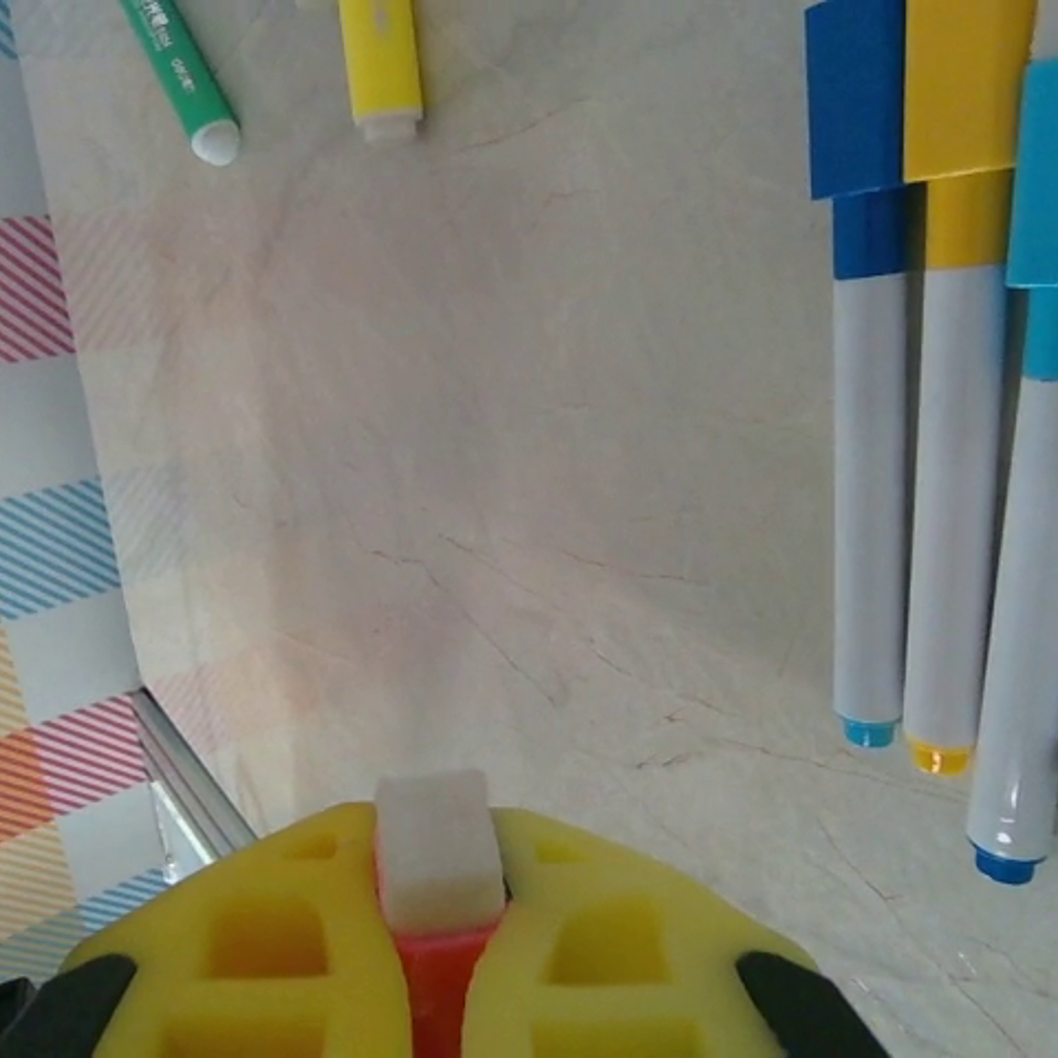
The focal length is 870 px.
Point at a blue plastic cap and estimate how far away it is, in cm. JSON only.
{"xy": [849, 76], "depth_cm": 11.0}
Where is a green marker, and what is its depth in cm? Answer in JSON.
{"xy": [201, 109], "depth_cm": 26.8}
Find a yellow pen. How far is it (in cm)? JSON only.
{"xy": [966, 49], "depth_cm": 9.8}
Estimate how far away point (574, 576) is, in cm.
19.7
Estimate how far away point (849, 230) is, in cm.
11.6
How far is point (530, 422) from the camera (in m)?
0.195
